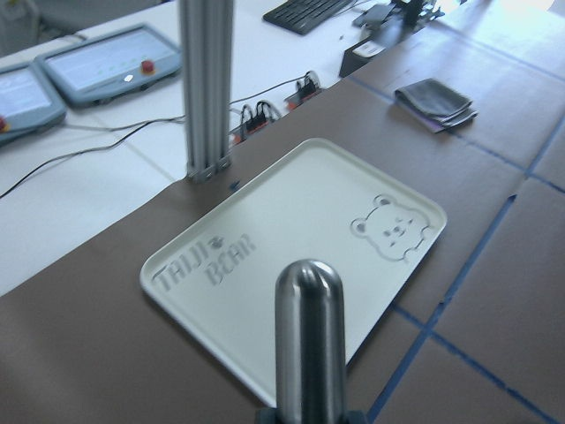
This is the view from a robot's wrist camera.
The distance between the lens and pixel column 60, row 154 is 27.4 inches.
The camera's distance to pixel column 142, row 249 comes out to 18.9 inches.
Of pixel column 431, row 274 and pixel column 336, row 147, the camera is closer to pixel column 431, row 274.
From the look of it, pixel column 85, row 132 is 28.8 inches from the camera.
Between pixel column 431, row 274 and pixel column 85, row 132, the distance is 24.4 inches.
The camera's distance to pixel column 310, row 20 comes out to 41.1 inches.
